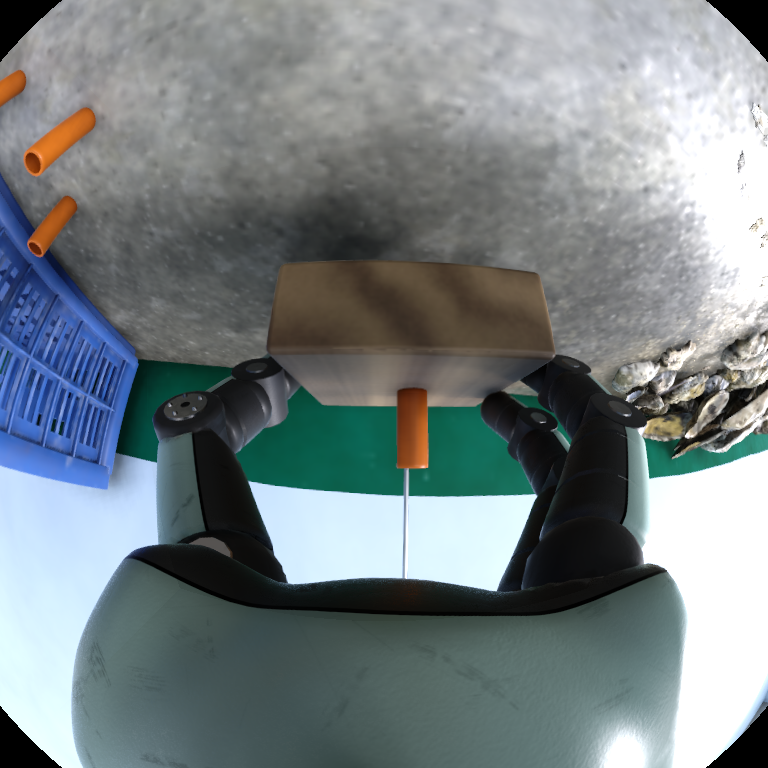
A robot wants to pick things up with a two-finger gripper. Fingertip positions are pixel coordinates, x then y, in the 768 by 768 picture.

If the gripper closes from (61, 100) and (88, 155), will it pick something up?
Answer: Yes

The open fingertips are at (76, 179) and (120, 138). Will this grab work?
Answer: No

